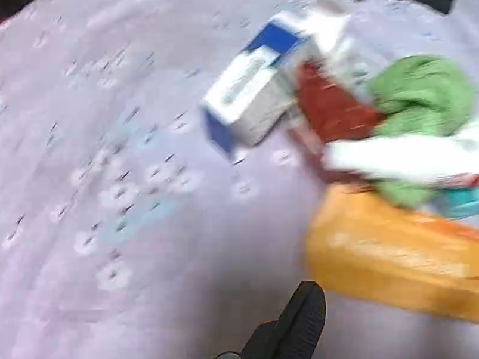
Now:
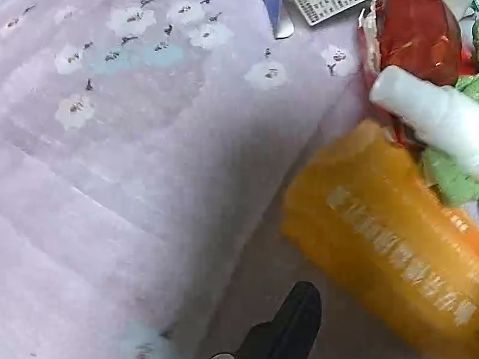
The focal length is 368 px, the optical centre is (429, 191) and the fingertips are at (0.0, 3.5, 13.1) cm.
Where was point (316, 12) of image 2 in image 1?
[258, 131]
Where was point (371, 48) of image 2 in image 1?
[308, 138]
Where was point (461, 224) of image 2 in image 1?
[428, 220]
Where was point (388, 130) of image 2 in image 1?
[347, 184]
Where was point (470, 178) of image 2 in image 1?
[417, 188]
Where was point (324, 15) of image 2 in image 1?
[264, 131]
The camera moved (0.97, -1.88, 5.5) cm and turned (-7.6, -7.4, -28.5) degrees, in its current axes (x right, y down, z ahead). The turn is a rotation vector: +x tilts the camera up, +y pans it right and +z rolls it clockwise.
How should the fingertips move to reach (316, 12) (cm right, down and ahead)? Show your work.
Same point in image 1: (258, 131)
Lens distortion: large, but it has little effect on this depth
Without the rotation = (258, 131) rotated by (7.6, 7.4, 28.5) degrees = (365, 21)
Parallax in x = 365 - 316 = 49 px
Pixels from centre = 365 - 429 = -64 px
Depth = (focal length * move right - pixels from centre * move ahead) / parallax = (368 * 0.97 - (-64) * 5.5) / 49 = (356.96 - (-352)) / 49 = 708.96 / 49 = 14.5 cm
Right of the camera ~ -5.1 cm
Down from the camera ~ -8.0 cm
From the fingertips = (right, down, depth) - fingertips = (-5.1, -8.0, 14.5) - (0.0, 3.5, 13.1) = (-5.1, -11.5, 1.4) cm
If I closed now, would that point be between the fingertips? no
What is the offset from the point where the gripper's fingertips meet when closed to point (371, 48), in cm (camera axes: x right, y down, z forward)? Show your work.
Same point in image 1: (308, 138)
Lens distortion: large, but it has little effect on this depth
Without the rotation = (308, 138) rotated by (7.6, 7.4, 28.5) degrees = (405, 50)
Parallax in x = 405 - 371 = 34 px
Pixels from centre = 405 - 429 = -24 px
Depth = (focal length * move right - pixels from centre * move ahead) / parallax = (368 * 0.97 - (-24) * 5.5) / 34 = (356.96 - (-132)) / 34 = 488.96 / 34 = 14.4 cm
Right of the camera ~ -2.4 cm
Down from the camera ~ -5.9 cm
From the fingertips = (right, down, depth) - fingertips = (-2.4, -5.9, 14.4) - (0.0, 3.5, 13.1) = (-2.4, -9.4, 1.3) cm
If I closed now, would that point be between the fingertips? no
